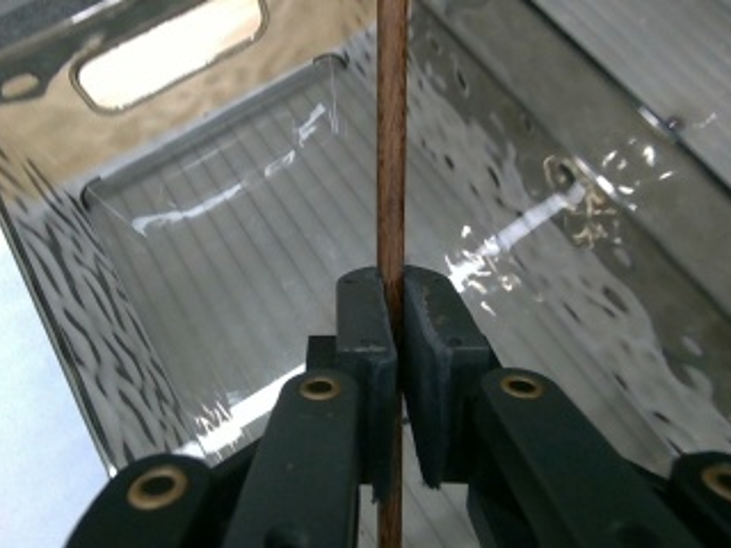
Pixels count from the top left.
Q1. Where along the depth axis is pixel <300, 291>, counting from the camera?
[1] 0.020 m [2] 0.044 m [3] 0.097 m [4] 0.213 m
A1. [4] 0.213 m

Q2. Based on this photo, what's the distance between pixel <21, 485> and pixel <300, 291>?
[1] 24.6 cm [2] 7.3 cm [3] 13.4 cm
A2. [3] 13.4 cm

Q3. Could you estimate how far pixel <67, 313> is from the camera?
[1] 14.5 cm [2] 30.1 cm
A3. [1] 14.5 cm

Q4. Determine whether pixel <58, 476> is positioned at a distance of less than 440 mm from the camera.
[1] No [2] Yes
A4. [2] Yes

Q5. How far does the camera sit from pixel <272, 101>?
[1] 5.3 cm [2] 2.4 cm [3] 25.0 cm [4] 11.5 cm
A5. [3] 25.0 cm

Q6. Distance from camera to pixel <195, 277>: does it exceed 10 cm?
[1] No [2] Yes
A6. [2] Yes

